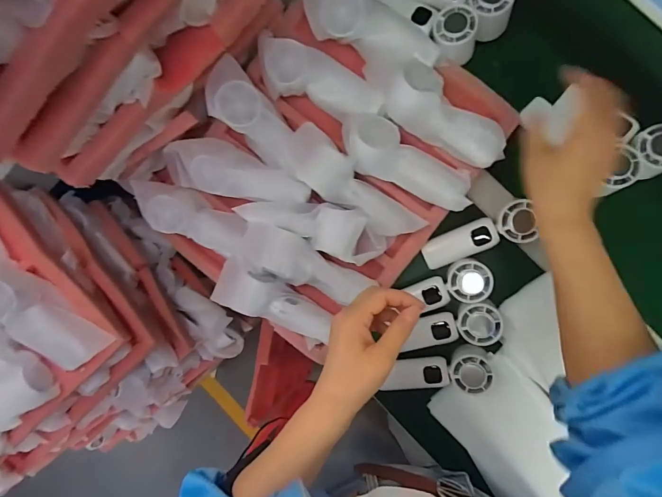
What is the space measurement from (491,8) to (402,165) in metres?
0.222

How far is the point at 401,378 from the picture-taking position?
52.3cm

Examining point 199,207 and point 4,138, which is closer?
point 4,138

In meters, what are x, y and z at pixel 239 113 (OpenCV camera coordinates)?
(-0.115, -0.170, 0.477)

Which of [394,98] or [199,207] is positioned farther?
[199,207]

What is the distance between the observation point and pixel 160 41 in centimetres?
43.5

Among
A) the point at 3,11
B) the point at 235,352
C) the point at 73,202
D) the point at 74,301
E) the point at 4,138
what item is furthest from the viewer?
the point at 235,352

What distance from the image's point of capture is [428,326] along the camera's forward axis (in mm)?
513

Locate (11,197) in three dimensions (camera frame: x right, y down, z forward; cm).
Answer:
(-48.9, -7.8, 57.8)

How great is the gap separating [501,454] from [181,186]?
582 millimetres

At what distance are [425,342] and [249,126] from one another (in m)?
0.370

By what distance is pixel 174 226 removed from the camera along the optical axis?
51.2 cm

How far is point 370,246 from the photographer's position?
503 millimetres

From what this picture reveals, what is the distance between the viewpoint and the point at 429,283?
1.693 ft

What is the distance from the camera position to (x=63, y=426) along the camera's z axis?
60.4 cm

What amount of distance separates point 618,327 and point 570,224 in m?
0.097

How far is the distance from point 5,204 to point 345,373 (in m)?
0.573

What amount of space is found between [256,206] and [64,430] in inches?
19.94

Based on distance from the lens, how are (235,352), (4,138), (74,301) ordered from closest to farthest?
(4,138) < (74,301) < (235,352)

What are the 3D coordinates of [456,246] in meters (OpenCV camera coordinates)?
(0.170, -0.003, 0.513)

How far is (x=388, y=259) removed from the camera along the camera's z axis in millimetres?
522

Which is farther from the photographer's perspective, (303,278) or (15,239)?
(15,239)

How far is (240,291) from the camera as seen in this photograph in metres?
0.502
